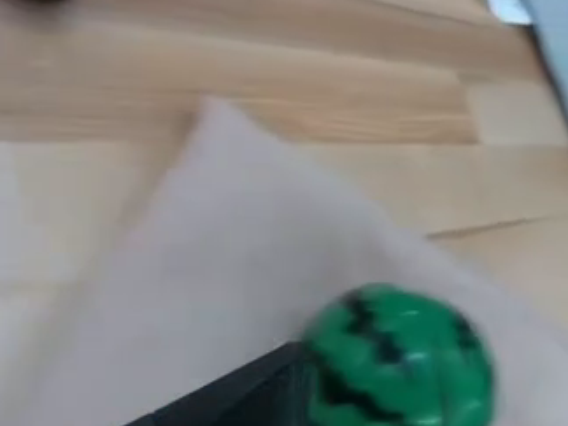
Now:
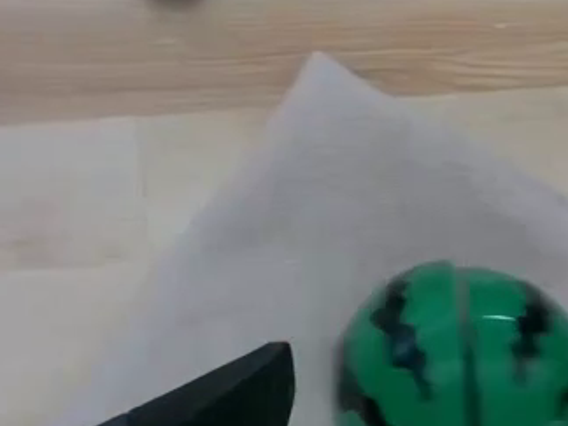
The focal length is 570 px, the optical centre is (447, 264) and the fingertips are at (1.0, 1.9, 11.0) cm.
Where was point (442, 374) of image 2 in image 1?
[421, 368]
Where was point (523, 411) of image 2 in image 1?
[472, 390]
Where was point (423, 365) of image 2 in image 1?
[405, 362]
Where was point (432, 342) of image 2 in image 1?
[409, 345]
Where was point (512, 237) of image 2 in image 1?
[386, 265]
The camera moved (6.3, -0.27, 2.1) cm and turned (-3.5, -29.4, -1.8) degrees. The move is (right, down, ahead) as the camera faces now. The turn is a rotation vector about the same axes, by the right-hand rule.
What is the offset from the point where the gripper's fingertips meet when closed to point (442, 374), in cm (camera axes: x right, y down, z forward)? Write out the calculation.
Match in image 1: (421, 368)
Lens distortion: small
Corrected for the turn = (421, 368) rotated by (3.5, 29.4, 1.8) degrees = (730, 346)
Parallax in x = 730 − 442 = 288 px
Pixels from centre = 730 − 447 = 283 px
Depth = (focal length × move right − pixels from centre × move ahead) ÷ parallax = (570 × 6.3 − 283 × 2.1) ÷ 288 = (3591 − 594.3) ÷ 288 = 2996.7 ÷ 288 = 10.4 cm
Right of the camera = (x − centre x) × depth ÷ focal length = (442 − 447) × 10.4 ÷ 570 = -0.1 cm
Down from the camera = (y − centre y) × depth ÷ focal length = (374 − 264) × 10.4 ÷ 570 = 2.0 cm
From the fingertips = (right, down, depth) − fingertips = (-0.1, 2.0, 10.4) − (1.0, 1.9, 11.0) = (-1.1, 0.1, -0.6) cm
Would the fingertips close on that exact spot? yes
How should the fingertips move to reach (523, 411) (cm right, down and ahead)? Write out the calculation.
Match in image 1: (472, 390)
Lens distortion: small
Corrected for the turn = (472, 390) rotated by (3.5, 29.4, 1.8) degrees = (795, 378)
Parallax in x = 795 − 523 = 272 px
Pixels from centre = 795 − 447 = 348 px
Depth = (focal length × move right − pixels from centre × move ahead) ÷ parallax = (570 × 6.3 − 348 × 2.1) ÷ 272 = (3591 − 730.8) ÷ 272 = 2860.2 ÷ 272 = 10.5 cm
Right of the camera = (x − centre x) × depth ÷ focal length = (523 − 447) × 10.5 ÷ 570 = 1.4 cm
Down from the camera = (y − centre y) × depth ÷ focal length = (411 − 264) × 10.5 ÷ 570 = 2.7 cm
From the fingertips = (right, down, depth) − fingertips = (1.4, 2.7, 10.5) − (1.0, 1.9, 11.0) = (0.4, 0.8, -0.5) cm
Would the fingertips close on that exact spot? yes
